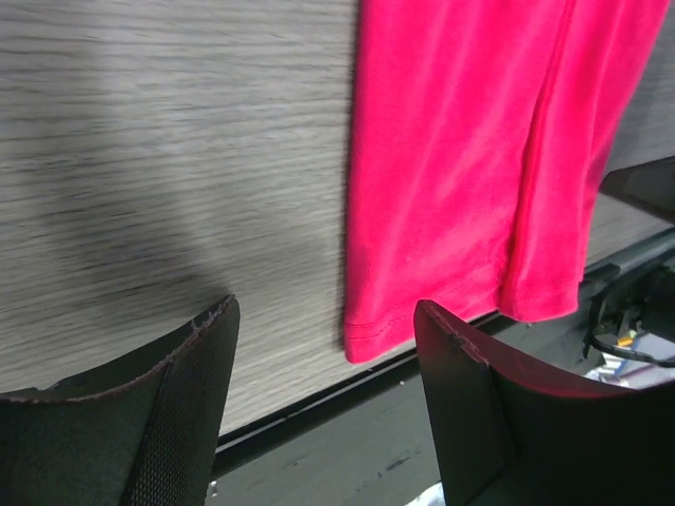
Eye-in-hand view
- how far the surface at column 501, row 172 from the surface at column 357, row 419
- 14.5 centimetres
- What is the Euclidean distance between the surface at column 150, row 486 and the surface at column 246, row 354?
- 8.6 centimetres
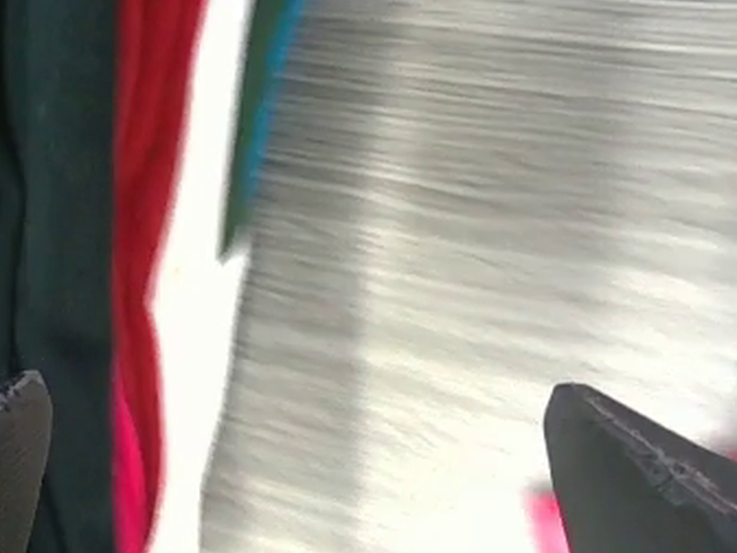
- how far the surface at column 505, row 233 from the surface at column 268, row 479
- 10.3 centimetres
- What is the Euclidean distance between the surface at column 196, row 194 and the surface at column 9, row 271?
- 5.4 centimetres
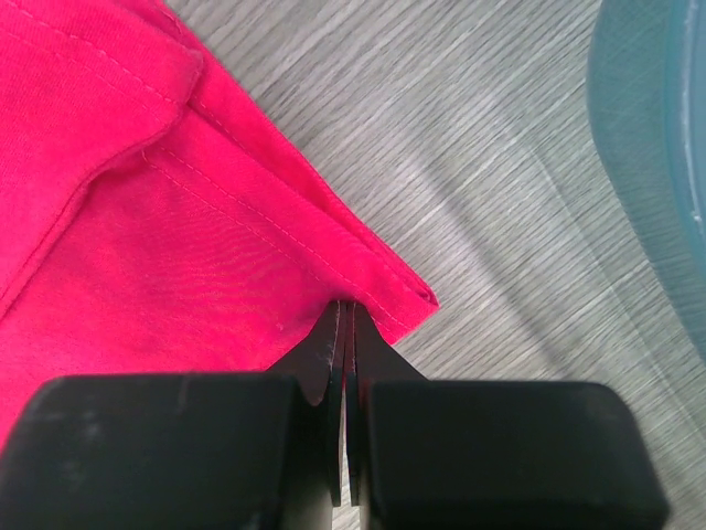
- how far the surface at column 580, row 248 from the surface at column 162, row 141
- 14.3 centimetres
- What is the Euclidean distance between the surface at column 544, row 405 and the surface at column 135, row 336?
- 14.2 centimetres
